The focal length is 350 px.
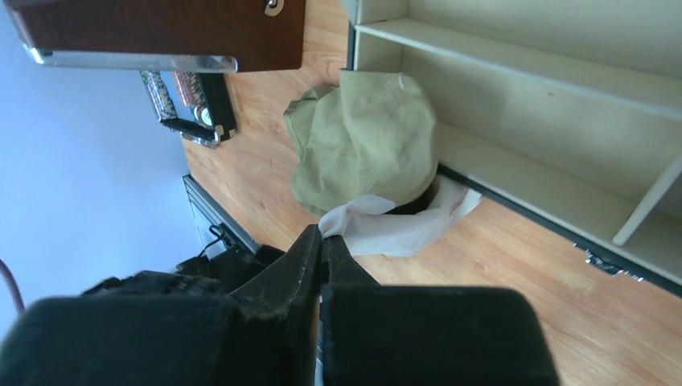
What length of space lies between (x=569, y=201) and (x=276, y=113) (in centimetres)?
32.2

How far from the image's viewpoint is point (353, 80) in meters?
0.219

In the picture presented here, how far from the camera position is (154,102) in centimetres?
64.5

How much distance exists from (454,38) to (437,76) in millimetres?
39

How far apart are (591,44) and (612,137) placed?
0.046 metres

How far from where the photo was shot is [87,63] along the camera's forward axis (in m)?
0.241

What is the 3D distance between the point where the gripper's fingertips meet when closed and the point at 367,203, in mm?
27

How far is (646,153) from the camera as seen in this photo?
0.160 meters

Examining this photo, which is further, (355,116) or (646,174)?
(355,116)

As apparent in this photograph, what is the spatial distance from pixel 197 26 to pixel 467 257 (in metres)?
0.275

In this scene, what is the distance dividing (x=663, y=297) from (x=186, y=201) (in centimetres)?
95.1

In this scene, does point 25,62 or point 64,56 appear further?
point 25,62

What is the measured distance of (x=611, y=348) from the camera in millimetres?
213

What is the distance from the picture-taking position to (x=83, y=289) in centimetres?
83.6

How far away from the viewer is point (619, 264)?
146 mm

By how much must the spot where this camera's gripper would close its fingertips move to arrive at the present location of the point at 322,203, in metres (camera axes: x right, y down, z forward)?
(-0.007, -0.007, 0.165)

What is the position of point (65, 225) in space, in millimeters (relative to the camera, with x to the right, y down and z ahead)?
(-596, 76, 748)

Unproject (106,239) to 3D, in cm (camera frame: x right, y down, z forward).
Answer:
(-55.7, 11.6, 82.5)

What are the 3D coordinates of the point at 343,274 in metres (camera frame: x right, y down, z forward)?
(0.002, 0.022, 0.090)

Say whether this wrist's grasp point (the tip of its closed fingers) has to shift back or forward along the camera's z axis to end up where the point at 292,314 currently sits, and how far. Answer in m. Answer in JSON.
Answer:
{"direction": "back", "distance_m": 0.087}

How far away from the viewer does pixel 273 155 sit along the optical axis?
0.460m

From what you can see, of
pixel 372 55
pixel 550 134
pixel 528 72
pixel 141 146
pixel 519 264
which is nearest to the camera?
pixel 528 72

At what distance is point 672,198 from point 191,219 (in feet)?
3.264

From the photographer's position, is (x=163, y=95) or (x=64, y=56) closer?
(x=64, y=56)

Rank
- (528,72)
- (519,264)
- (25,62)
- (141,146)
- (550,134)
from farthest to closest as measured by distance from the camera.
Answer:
(141,146)
(25,62)
(519,264)
(550,134)
(528,72)

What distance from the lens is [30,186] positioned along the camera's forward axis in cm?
67.3

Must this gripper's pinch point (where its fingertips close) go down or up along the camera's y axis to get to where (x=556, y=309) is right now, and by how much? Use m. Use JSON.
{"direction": "down", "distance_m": 0.062}
